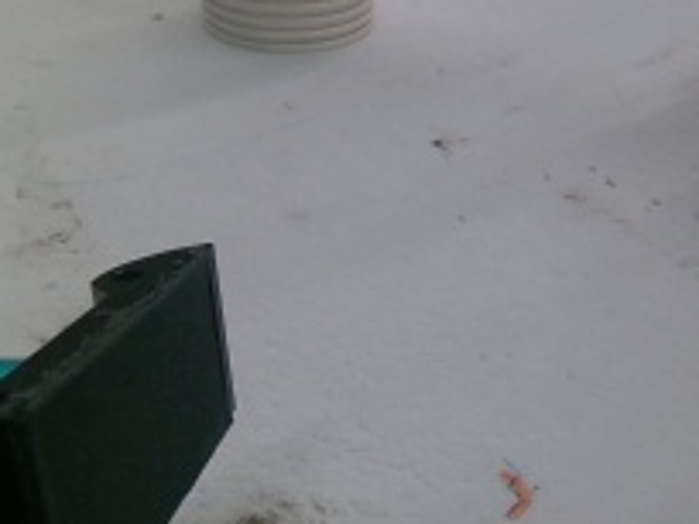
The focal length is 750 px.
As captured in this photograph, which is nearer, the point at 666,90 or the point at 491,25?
the point at 666,90

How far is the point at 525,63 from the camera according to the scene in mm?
305

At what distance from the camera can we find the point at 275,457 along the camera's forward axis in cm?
15.5

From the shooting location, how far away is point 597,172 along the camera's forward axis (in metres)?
0.237

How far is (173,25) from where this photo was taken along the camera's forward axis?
0.332 meters

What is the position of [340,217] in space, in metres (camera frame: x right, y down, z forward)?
(-0.002, -0.013, 0.220)

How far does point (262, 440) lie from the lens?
0.158m

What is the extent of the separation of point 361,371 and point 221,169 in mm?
96

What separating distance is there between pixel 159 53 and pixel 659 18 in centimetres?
23.1

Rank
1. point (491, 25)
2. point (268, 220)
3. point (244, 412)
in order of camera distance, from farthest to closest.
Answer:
point (491, 25), point (268, 220), point (244, 412)

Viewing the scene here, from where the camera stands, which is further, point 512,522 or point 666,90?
point 666,90

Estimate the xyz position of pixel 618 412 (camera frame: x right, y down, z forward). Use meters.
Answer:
(0.060, 0.034, 0.158)

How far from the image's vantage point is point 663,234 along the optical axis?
0.209 metres

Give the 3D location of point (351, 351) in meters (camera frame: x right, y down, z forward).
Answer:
(0.001, 0.021, 0.177)

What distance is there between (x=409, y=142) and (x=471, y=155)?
22mm

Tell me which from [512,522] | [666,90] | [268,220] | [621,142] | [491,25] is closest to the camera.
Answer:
[512,522]

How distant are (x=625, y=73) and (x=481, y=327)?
172 mm

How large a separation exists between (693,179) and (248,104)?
0.157 meters

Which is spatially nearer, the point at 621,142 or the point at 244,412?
the point at 244,412

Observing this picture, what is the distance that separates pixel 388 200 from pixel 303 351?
0.066 meters

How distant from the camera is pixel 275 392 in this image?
0.552ft

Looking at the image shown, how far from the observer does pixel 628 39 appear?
0.327 metres

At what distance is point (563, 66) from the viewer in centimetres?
30.3
